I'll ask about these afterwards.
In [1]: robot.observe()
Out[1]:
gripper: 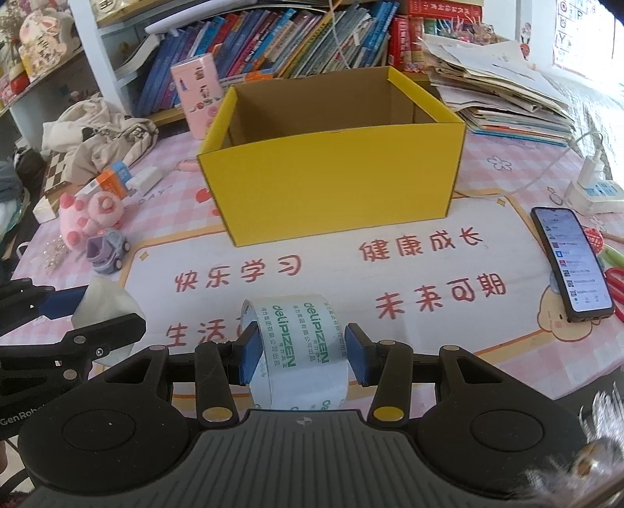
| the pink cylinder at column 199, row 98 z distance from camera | 45 cm. |
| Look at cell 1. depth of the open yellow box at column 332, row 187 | 26 cm. |
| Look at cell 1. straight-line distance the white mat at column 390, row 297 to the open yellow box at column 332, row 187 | 11 cm. |
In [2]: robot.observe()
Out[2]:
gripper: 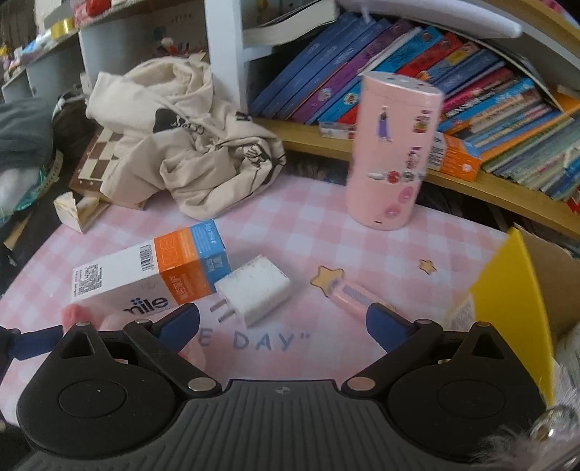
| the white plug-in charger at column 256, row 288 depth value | 22 cm. |
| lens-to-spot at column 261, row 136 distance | 32 cm. |
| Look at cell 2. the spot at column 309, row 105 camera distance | 38 cm. |
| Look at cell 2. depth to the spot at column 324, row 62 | 32 cm. |
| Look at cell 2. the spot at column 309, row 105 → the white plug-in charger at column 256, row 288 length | 30 cm. |
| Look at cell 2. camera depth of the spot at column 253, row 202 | 33 cm. |
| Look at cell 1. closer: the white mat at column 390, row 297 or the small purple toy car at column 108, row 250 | The white mat. |
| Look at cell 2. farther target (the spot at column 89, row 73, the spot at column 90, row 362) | The spot at column 89, row 73. |
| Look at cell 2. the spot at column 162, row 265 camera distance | 20 cm. |
